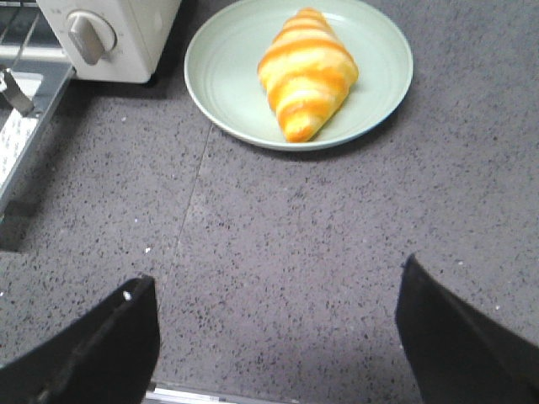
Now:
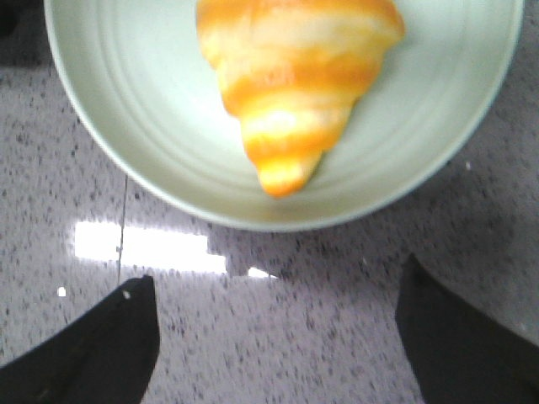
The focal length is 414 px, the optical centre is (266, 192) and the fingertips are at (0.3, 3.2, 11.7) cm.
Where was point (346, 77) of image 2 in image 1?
[332, 80]
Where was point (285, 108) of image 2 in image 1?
[302, 89]
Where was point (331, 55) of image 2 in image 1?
[324, 66]
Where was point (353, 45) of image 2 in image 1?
[334, 64]
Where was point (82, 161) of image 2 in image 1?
[180, 138]
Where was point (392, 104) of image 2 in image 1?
[356, 115]
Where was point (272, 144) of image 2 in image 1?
[294, 106]
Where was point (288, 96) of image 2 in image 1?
[303, 84]
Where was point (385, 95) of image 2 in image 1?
[353, 110]
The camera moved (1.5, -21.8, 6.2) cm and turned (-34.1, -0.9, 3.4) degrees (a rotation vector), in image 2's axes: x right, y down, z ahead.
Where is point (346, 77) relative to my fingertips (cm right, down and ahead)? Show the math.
In image 1: (332, 80)
Lens distortion: small
With the camera's turn undone = (332, 80) rotated by (34.1, 0.9, -3.4) degrees = (353, -297)
Shift in y = -297 - 77 = -374 px
Pixels from centre = -297 - 192 = -489 px
Depth = (focal length * move down - pixels from centre * move ahead) / shift = (414 * (-21.8) - (-489) * 6.2) / (-374) = (-9025.2 - (-3031.8)) / (-374) = -5993.4 / (-374) = 16.0 cm
Right of the camera = (x - centre x) * depth / focal length = (346 - 266) * 16.0 / 414 = 3.1 cm
Down from the camera = (y - centre y) * depth / focal length = (77 - 192) * 16.0 / 414 = -4.4 cm
Offset = (right, down, depth) - fingertips = (3.1, -4.4, 16.0) - (0.3, 3.2, 11.7) = (2.8, -7.6, 4.3) cm
Between the fingers? no
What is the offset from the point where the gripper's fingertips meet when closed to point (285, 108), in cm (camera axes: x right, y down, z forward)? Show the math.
In image 1: (302, 89)
Lens distortion: small
With the camera's turn undone = (302, 89) rotated by (34.1, 0.9, -3.4) degrees = (308, -273)
Shift in y = -273 - 108 = -381 px
Pixels from centre = -273 - 192 = -465 px
Depth = (focal length * move down - pixels from centre * move ahead) / shift = (414 * (-21.8) - (-465) * 6.2) / (-381) = (-9025.2 - (-2883)) / (-381) = -6142.2 / (-381) = 16.1 cm
Right of the camera = (x - centre x) * depth / focal length = (285 - 266) * 16.1 / 414 = 0.7 cm
Down from the camera = (y - centre y) * depth / focal length = (108 - 192) * 16.1 / 414 = -3.3 cm
Offset = (right, down, depth) - fingertips = (0.7, -3.3, 16.1) - (0.3, 3.2, 11.7) = (0.4, -6.5, 4.4) cm
Between the fingers? no
